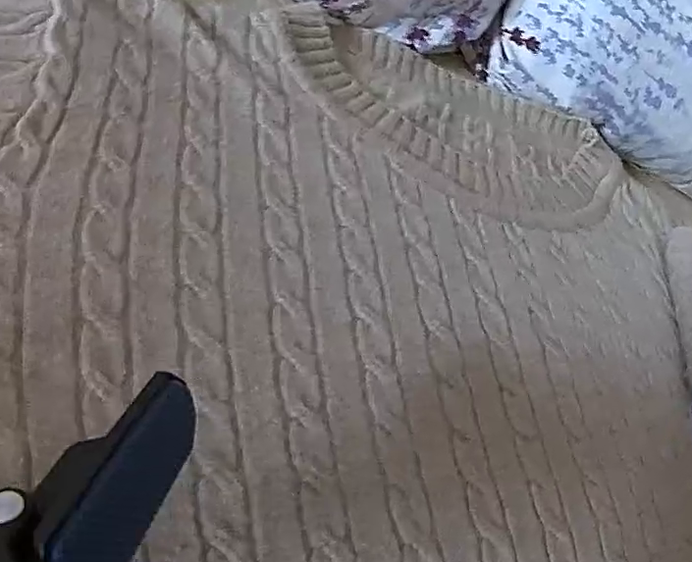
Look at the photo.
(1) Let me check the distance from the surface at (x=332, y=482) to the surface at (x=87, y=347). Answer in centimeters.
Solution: 7.4 cm.
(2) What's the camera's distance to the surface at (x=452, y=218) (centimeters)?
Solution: 25.2 cm.
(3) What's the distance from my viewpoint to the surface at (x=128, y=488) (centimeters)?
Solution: 9.0 cm.
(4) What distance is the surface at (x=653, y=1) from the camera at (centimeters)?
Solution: 29.2 cm.
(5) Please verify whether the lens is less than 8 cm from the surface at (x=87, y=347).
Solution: No.
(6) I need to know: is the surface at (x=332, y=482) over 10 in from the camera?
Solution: No.
